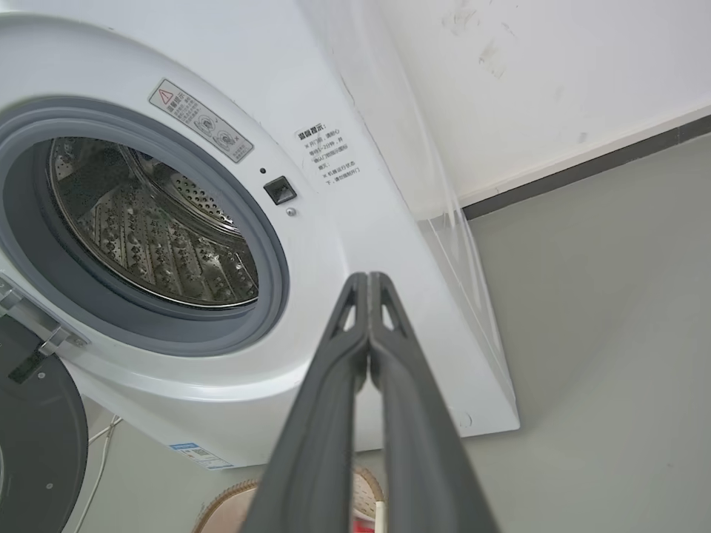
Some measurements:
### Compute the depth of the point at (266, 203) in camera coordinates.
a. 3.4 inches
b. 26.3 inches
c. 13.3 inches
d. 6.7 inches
c.

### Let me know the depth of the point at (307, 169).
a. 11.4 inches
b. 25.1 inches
a.

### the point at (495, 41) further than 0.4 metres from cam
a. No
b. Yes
b.

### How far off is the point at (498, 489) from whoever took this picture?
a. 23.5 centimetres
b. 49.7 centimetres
b.

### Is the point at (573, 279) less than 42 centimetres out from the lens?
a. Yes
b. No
b.

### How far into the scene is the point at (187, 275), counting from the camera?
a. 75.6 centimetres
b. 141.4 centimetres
a.

